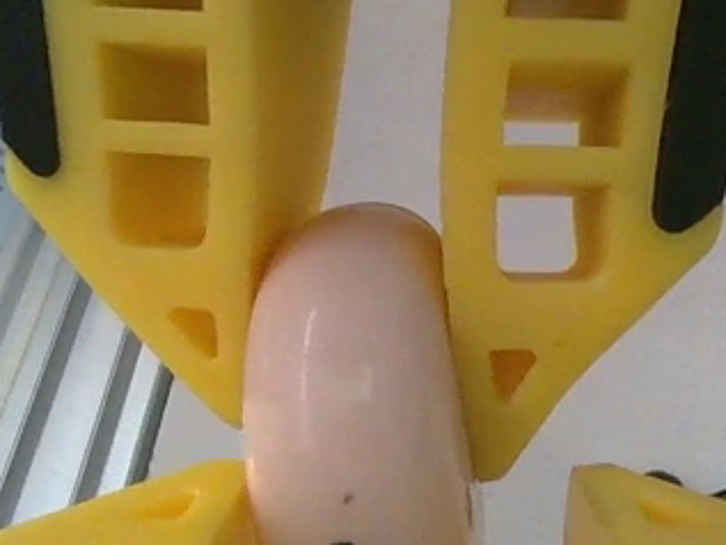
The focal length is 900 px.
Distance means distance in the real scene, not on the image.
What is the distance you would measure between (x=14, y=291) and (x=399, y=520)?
33.6cm

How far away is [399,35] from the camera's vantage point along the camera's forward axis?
0.424 meters

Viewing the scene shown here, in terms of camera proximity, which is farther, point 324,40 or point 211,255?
point 324,40

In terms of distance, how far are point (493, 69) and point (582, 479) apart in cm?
4.1

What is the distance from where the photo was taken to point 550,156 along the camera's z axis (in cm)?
7.9

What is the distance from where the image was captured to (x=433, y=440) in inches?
3.08

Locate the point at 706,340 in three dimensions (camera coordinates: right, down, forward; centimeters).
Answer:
(12.0, 2.3, 31.1)

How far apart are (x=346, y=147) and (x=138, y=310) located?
307mm

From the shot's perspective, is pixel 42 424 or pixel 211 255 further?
pixel 42 424

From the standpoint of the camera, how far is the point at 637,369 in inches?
12.22

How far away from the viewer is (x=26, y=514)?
0.325m

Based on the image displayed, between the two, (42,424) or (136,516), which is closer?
(136,516)

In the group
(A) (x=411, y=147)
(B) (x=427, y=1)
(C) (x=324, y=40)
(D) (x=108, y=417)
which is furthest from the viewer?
(B) (x=427, y=1)

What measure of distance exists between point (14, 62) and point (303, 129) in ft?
0.105

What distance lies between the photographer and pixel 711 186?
0.252ft

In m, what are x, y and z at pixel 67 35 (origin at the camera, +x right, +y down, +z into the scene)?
(-0.027, -0.021, 0.080)

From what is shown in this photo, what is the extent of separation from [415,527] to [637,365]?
251mm

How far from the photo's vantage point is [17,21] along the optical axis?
0.263 ft

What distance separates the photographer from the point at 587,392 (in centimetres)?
31.0

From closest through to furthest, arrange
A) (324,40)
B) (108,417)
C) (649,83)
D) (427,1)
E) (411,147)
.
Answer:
(649,83) < (324,40) < (108,417) < (411,147) < (427,1)

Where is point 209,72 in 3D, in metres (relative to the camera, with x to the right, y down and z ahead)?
(-0.014, -0.018, 0.081)

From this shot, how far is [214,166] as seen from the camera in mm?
84
